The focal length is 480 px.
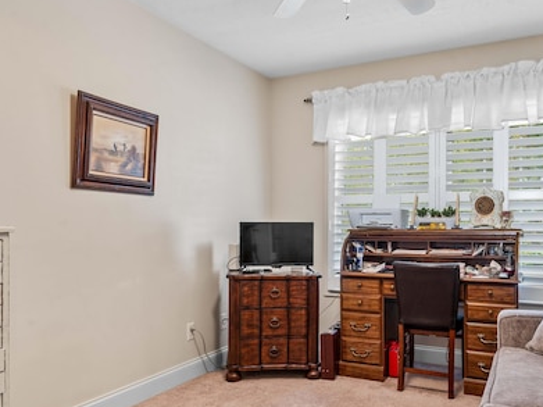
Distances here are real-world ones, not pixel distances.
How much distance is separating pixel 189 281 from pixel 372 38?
87.8 inches

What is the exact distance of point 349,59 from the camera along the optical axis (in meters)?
4.04

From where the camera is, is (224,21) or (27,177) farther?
(224,21)

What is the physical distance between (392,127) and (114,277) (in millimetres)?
2425

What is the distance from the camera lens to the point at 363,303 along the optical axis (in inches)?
141

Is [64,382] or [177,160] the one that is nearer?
[64,382]

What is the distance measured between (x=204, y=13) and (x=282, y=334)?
2283 mm

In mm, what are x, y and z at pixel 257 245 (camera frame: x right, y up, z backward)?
(-101, -322, -3703)

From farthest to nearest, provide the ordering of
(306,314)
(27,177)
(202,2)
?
1. (306,314)
2. (202,2)
3. (27,177)

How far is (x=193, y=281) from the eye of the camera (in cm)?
359

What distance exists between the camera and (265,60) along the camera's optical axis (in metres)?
4.09

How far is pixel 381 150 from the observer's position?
13.4 feet

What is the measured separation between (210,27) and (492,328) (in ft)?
9.19

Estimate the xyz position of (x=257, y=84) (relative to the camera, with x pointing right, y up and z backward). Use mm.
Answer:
(-117, 1066, -4405)

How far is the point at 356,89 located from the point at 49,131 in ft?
8.11

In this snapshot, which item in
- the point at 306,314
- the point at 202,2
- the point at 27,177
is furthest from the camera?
the point at 306,314

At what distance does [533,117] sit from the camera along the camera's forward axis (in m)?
3.39

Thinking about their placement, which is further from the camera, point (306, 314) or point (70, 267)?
point (306, 314)

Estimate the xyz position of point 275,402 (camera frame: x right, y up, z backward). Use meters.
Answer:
(0.03, -1.27, -3.03)

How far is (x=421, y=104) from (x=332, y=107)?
0.76 m

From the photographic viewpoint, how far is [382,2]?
2.98m

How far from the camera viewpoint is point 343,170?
4230mm

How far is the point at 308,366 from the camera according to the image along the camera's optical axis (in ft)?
11.6
